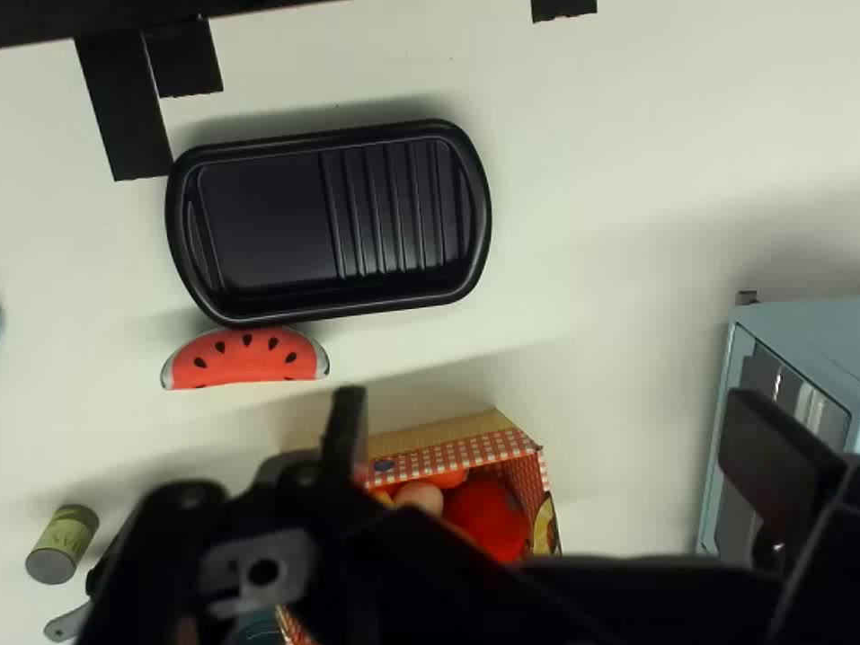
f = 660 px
> In terms of actual size, which is smaller: the red wedge-shaped watermelon toy or the black rectangular ridged pan at (260, 225)?
A: the black rectangular ridged pan
B: the red wedge-shaped watermelon toy
B
> Relative to the photo, should the red wedge-shaped watermelon toy be pushed down or up so it arrives at the black rectangular ridged pan at (260, 225)?
A: up
B: down
A
> Which way sideways should the red wedge-shaped watermelon toy move so that it sits halfway across the photo horizontally?
A: left
B: right
B
> To be centred horizontally in the shot, must the black rectangular ridged pan at (260, 225) move to the right or to the left?
A: left
B: right
B
